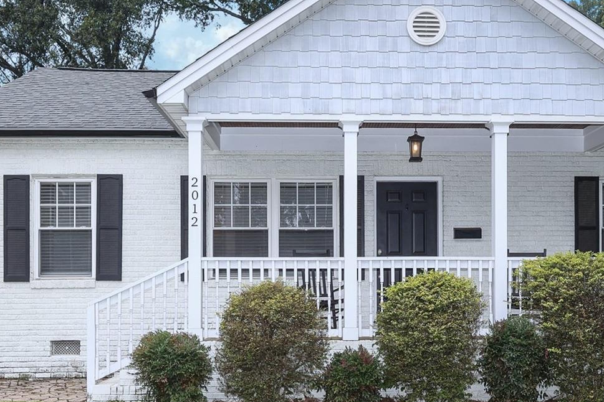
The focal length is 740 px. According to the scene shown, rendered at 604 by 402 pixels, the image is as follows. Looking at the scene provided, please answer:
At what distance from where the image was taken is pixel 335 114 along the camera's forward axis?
27.5 feet

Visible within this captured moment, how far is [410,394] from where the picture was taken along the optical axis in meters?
7.80

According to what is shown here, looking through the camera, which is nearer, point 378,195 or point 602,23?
point 378,195

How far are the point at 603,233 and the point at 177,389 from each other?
6.25m

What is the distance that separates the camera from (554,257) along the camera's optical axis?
25.2ft

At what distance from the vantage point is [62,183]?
35.8ft

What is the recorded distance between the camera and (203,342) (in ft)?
27.8

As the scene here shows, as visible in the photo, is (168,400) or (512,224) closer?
(168,400)

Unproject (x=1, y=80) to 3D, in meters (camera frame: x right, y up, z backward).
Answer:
(-8.90, 3.64, -24.00)

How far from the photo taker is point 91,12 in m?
22.3

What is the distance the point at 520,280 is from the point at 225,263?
333 cm

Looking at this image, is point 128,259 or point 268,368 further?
point 128,259

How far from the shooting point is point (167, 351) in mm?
8048

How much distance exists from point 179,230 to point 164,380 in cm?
300

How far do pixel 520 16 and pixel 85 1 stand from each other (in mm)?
17047

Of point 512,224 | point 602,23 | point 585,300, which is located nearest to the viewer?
point 585,300

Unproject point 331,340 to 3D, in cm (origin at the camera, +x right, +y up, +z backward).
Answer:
(35, -155, -830)

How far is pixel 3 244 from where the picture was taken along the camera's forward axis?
1088cm

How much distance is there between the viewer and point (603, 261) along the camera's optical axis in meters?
7.46

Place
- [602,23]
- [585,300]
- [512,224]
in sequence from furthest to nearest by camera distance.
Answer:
[602,23]
[512,224]
[585,300]

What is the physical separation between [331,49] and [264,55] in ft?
2.46

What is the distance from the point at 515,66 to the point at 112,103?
20.4 feet

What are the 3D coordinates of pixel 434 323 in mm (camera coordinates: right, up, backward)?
(1383, -1278, -7606)
